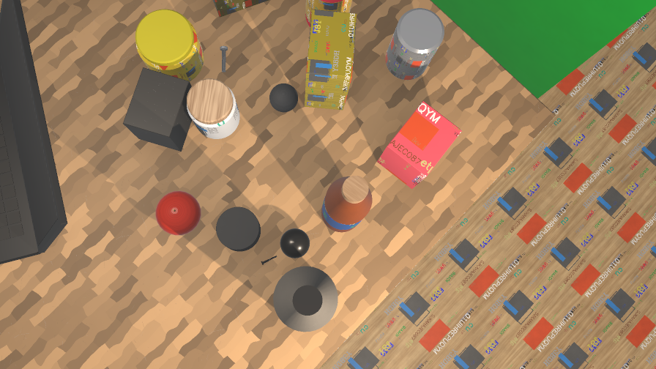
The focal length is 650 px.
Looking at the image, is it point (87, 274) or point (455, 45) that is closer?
point (87, 274)

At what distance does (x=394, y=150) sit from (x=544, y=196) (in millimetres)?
1136

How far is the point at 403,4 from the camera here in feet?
3.376

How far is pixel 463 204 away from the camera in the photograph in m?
0.983

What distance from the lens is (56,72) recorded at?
3.228 ft

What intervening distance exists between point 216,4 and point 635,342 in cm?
151.1

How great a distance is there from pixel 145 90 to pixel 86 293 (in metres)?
0.304

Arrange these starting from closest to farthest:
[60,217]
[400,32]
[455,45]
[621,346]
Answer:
[60,217] → [400,32] → [455,45] → [621,346]

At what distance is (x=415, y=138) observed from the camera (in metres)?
0.881

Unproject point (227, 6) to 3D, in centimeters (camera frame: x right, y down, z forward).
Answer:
(-15.1, -26.8, 98.3)

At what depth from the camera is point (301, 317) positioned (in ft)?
2.371

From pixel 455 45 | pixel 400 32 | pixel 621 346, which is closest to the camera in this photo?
pixel 400 32

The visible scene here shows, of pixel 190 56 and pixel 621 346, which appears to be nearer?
pixel 190 56

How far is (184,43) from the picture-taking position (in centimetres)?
90.2

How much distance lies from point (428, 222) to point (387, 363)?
0.914 meters

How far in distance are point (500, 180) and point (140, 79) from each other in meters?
1.246

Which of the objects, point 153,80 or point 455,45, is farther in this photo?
point 455,45

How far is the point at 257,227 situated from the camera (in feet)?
3.016

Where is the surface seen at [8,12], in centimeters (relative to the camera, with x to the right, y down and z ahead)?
(-41.2, -22.1, 84.3)

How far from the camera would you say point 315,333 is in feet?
3.091

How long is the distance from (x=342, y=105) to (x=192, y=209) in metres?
0.266

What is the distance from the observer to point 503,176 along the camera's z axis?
74.07 inches

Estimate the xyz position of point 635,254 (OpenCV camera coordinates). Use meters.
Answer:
(0.878, 0.199, 1.864)
